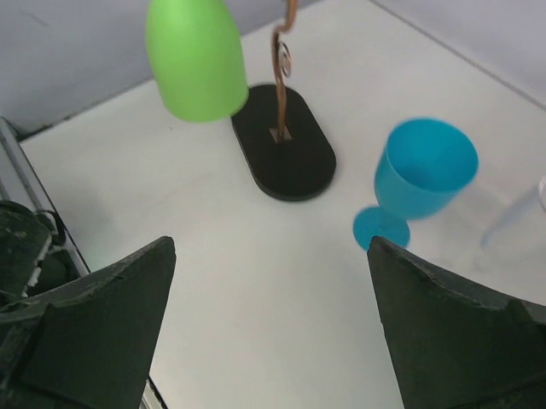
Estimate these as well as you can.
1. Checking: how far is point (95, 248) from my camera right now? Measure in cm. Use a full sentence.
From the viewpoint of this photo, point (95, 248) is 41.7 cm away.
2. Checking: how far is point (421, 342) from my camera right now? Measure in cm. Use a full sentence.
From the viewpoint of this photo, point (421, 342) is 9.8 cm away.
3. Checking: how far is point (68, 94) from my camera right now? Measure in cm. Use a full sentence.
From the viewpoint of this photo, point (68, 94) is 56.3 cm away.
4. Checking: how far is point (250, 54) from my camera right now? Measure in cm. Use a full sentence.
From the viewpoint of this photo, point (250, 54) is 60.6 cm away.
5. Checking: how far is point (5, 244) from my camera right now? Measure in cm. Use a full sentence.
From the viewpoint of this photo, point (5, 244) is 28.0 cm away.
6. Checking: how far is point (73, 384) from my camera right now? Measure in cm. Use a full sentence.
From the viewpoint of this photo, point (73, 384) is 7.3 cm away.
